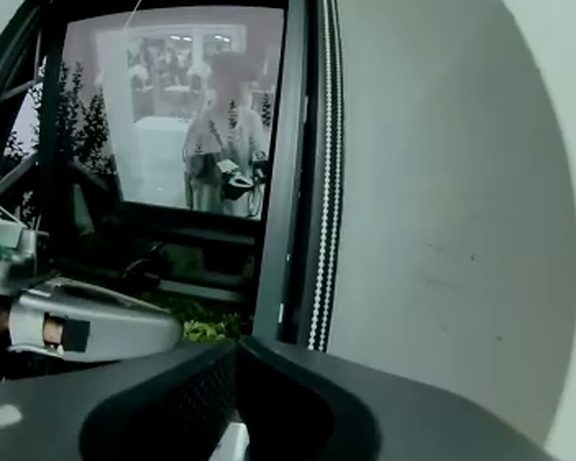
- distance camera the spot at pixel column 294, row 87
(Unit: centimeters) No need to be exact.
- 34 centimeters.
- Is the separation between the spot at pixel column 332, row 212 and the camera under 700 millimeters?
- Yes.
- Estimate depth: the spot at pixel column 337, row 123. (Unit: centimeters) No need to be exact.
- 30 centimeters.
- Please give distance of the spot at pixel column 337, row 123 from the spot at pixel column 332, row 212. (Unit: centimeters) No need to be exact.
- 12 centimeters.
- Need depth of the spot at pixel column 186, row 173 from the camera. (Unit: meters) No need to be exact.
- 0.60 meters.
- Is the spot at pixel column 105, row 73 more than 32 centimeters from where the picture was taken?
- Yes.
